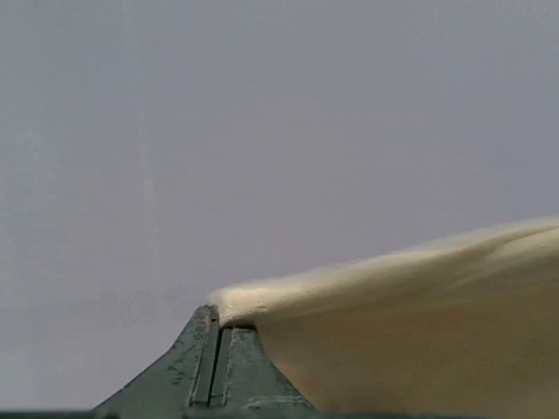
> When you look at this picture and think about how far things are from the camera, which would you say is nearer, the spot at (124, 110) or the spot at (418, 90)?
The spot at (124, 110)
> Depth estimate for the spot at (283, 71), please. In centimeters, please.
65.8 cm
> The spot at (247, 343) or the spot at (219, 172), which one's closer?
The spot at (247, 343)
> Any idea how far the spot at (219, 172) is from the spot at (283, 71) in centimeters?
14.1 cm
